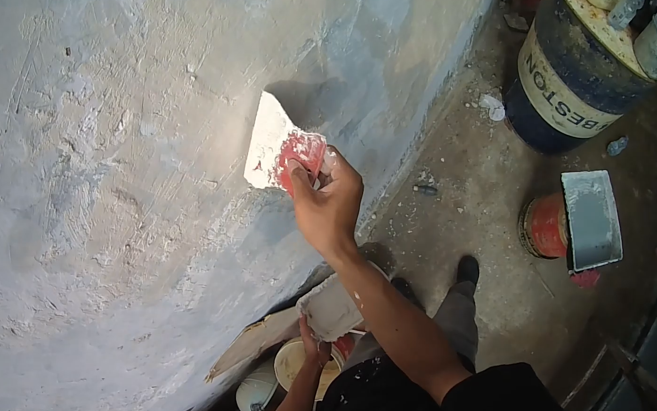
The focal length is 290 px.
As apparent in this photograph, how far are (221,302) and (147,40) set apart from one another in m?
0.562

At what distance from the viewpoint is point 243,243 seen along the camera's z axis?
0.524 metres

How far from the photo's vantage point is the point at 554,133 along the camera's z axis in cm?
99.3

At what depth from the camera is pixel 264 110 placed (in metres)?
0.320

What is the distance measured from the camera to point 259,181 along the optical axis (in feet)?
1.193

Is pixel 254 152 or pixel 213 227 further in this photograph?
pixel 213 227

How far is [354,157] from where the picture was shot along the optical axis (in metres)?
0.728

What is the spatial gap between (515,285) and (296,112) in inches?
55.94

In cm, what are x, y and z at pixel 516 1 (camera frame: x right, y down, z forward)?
(132.3, -134.1, 127.2)

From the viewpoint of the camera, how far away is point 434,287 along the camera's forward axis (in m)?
1.343

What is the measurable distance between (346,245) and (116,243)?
0.259 meters

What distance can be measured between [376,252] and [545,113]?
1072mm

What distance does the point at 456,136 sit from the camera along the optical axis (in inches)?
54.71

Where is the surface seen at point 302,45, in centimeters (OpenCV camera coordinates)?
(-3.1, -20.9, 33.5)

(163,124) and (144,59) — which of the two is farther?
(163,124)

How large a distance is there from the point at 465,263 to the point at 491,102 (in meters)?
0.875

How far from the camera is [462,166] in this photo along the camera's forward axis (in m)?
1.369

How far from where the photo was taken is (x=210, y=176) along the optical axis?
13.61 inches

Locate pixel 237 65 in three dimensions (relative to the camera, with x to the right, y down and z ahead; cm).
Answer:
(-9.7, -15.0, 27.4)

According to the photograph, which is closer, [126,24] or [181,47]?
[126,24]

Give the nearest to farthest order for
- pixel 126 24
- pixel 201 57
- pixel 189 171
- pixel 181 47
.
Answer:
pixel 126 24 → pixel 181 47 → pixel 201 57 → pixel 189 171

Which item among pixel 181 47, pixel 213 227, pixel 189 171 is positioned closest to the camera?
pixel 181 47

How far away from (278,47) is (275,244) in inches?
17.40
